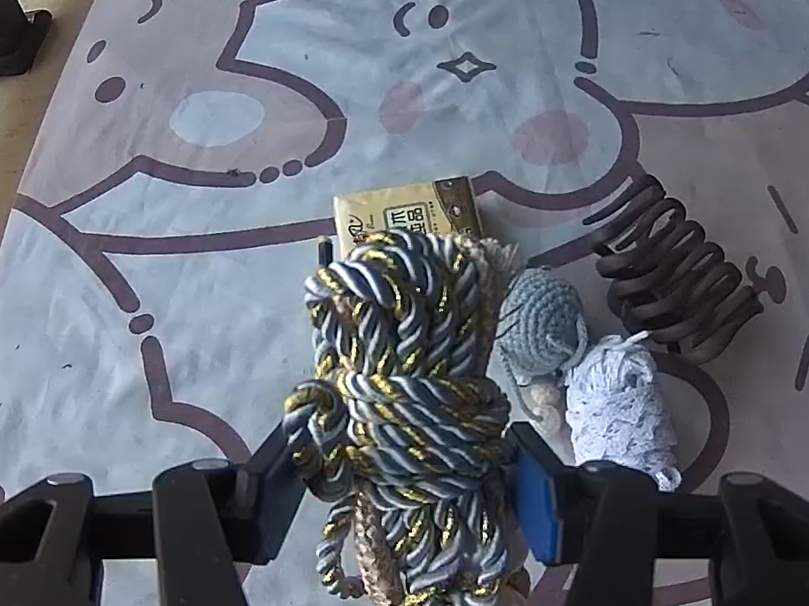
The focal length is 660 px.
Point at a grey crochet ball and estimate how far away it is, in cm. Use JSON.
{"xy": [542, 334], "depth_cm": 29.2}
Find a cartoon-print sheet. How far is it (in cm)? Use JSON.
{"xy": [276, 50], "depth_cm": 43.3}
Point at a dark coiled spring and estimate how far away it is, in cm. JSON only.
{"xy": [675, 286], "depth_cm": 30.9}
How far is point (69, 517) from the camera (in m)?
0.078
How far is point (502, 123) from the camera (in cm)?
40.0
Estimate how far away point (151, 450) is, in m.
0.316
